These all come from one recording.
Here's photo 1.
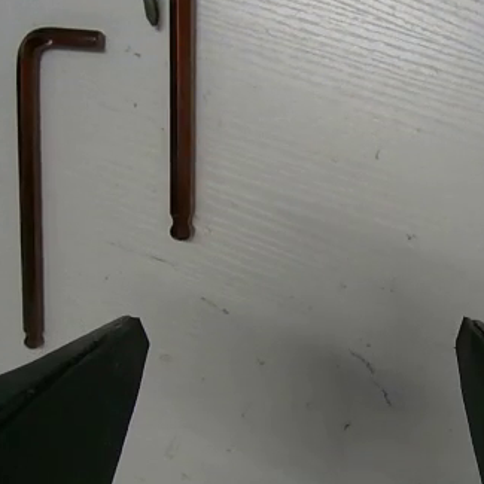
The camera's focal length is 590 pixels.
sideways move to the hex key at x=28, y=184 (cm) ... 13.9 left
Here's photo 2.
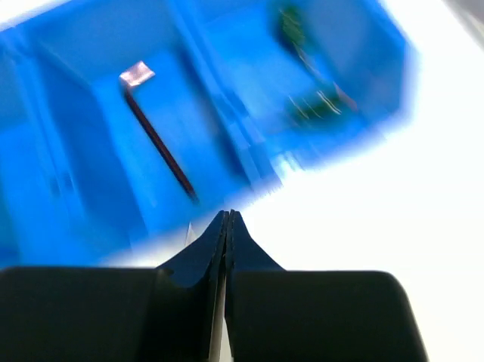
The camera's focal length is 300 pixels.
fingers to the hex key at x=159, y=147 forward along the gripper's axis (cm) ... 17.7
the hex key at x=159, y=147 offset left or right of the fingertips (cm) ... 9.4 left
